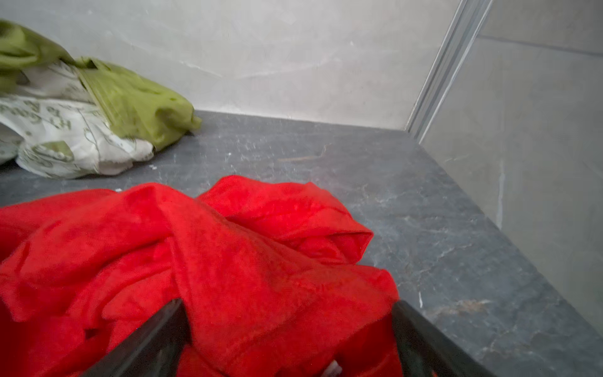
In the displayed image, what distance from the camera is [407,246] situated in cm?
23.8

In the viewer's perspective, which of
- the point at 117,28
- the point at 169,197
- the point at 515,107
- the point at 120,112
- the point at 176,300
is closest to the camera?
the point at 176,300

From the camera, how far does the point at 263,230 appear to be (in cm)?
16.1

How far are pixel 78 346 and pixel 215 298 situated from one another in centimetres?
8.3

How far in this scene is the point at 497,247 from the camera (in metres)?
0.249

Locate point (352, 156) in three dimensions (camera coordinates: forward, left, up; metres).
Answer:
(0.375, -0.114, 0.055)

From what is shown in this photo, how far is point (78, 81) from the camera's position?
245 millimetres

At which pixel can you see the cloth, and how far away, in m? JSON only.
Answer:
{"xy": [261, 261], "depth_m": 0.096}

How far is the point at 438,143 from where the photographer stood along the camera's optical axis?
0.449 meters

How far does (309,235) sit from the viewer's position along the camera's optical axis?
16.6 centimetres

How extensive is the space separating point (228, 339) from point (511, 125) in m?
0.457

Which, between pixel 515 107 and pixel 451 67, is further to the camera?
pixel 451 67

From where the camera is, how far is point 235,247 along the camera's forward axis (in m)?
0.097

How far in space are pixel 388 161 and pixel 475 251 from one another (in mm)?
177

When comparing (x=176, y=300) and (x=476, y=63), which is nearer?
(x=176, y=300)

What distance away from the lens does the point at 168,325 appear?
0.077m

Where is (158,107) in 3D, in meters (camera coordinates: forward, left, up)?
(0.286, 0.175, 0.103)

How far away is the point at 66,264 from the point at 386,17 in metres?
0.527
